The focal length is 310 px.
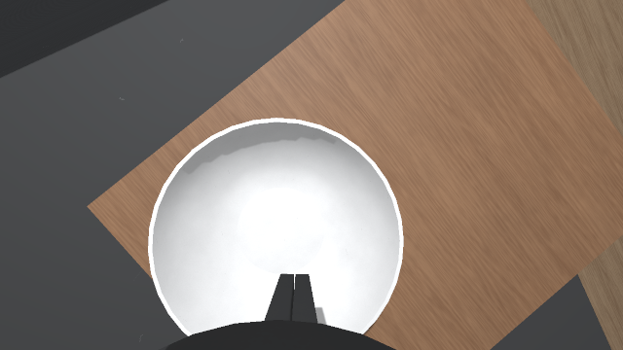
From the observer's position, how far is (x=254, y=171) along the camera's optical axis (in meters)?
0.27

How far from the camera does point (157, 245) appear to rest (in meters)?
0.23

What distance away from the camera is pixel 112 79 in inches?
10.71

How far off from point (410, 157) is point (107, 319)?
0.31 metres

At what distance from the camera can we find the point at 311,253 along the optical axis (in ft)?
0.94

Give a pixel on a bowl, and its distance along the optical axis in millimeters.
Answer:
[274,227], 282 millimeters

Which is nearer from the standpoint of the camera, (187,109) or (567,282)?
(187,109)

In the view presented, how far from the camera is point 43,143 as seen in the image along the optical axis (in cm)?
27.0

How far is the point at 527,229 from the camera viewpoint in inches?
11.98

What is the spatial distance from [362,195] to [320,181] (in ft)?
0.13

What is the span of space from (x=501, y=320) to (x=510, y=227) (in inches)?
3.62

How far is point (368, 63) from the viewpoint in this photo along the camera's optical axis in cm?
28.7

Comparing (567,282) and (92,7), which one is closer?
(567,282)

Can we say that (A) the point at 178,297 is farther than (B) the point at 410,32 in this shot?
No

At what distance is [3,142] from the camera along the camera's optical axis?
0.27 m

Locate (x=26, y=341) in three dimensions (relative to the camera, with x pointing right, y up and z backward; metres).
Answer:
(-0.252, -0.148, -0.275)

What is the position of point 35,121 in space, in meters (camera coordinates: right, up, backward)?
(-0.239, 0.047, -0.269)

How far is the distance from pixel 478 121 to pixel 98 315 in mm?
393
